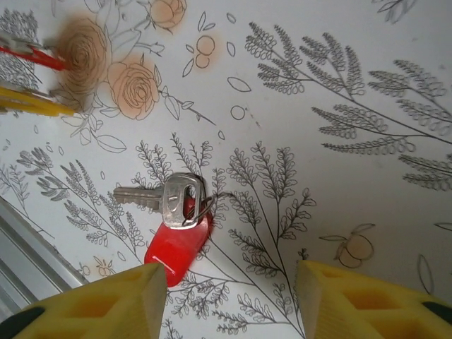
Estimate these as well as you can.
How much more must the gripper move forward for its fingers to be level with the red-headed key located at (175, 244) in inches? 1.2 inches
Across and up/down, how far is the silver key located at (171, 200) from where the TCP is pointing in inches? left 1.0 inches and up 0.2 inches
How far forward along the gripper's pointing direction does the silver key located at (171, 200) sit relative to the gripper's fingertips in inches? 1.5 inches
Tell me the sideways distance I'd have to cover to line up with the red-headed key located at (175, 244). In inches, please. left 1.0 inches
